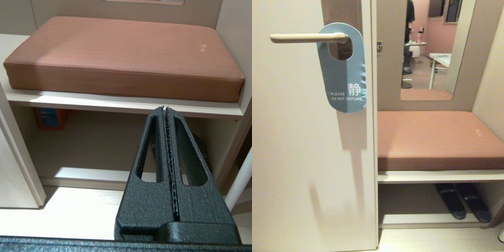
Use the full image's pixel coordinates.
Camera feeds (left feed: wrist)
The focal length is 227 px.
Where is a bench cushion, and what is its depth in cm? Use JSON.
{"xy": [127, 52], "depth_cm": 70.2}
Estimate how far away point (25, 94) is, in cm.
67.0
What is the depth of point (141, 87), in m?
0.664
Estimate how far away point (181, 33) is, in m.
0.867
